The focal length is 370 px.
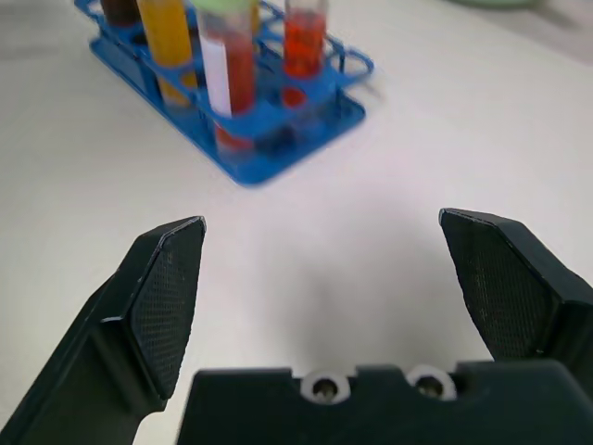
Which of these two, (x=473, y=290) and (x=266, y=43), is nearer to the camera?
(x=473, y=290)

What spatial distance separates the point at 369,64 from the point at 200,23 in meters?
0.141

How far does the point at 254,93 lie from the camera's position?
0.225 meters

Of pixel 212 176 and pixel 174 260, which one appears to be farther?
pixel 212 176

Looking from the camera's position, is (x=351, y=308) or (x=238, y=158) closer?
(x=351, y=308)

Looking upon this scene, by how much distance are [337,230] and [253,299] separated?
69mm

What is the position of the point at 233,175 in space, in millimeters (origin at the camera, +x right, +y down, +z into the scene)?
(-40, -31, 252)

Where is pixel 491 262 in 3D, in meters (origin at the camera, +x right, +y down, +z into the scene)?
(0.043, 0.009, 0.080)

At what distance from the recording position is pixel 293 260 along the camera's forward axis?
21.5 centimetres

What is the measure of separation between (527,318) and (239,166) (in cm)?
21.1

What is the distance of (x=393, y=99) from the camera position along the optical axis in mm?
317

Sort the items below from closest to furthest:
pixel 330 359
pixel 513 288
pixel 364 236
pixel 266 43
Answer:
pixel 513 288 → pixel 330 359 → pixel 364 236 → pixel 266 43

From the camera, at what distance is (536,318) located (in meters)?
0.065

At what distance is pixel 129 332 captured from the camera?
0.061 meters

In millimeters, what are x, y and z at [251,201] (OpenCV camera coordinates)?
(-27, -12, 243)

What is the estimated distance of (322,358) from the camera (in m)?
0.181

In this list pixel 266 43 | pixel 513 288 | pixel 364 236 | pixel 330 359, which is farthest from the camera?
pixel 266 43

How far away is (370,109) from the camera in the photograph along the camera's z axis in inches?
12.03

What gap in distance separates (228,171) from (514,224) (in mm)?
201

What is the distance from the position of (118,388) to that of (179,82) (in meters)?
0.226

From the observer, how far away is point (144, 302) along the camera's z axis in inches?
2.57

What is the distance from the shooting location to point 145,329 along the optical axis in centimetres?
6.5
